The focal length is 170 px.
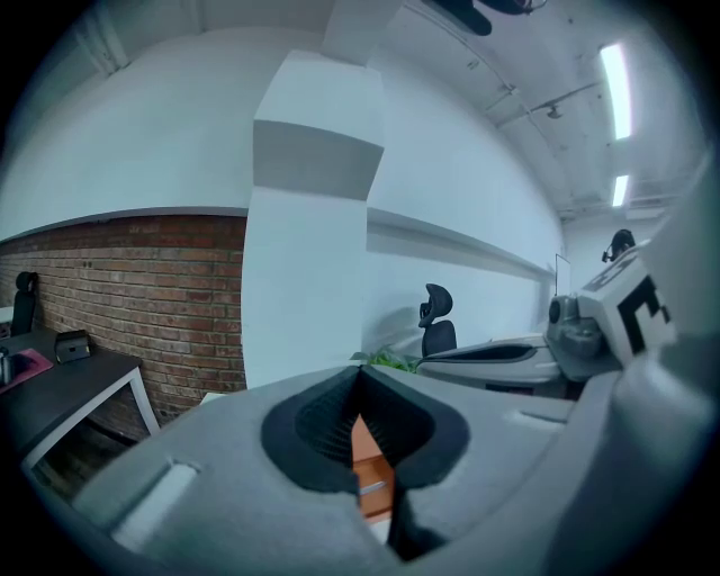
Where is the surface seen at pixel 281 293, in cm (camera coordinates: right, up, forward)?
(-25.3, -2.5, 52.0)

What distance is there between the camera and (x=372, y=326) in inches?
33.30

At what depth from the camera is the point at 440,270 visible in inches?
39.30

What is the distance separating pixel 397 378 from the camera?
0.287 feet

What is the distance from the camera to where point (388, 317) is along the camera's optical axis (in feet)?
2.874

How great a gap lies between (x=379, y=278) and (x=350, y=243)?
31.1 cm

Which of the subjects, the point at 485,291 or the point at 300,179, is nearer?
the point at 300,179

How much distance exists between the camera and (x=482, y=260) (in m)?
1.169

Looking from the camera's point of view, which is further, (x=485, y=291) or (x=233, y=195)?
(x=485, y=291)

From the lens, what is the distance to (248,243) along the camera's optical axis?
47.9 cm

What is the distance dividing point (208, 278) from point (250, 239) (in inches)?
13.29

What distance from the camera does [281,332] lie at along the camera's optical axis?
522 millimetres

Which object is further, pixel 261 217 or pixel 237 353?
pixel 237 353

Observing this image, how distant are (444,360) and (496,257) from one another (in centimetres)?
164.1

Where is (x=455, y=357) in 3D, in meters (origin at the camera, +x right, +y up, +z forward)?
(0.080, -0.061, 0.126)

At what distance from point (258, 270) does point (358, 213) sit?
1.317ft

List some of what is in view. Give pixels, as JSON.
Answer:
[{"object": "container", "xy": [367, 456]}]

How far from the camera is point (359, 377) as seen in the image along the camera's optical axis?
3.95 inches
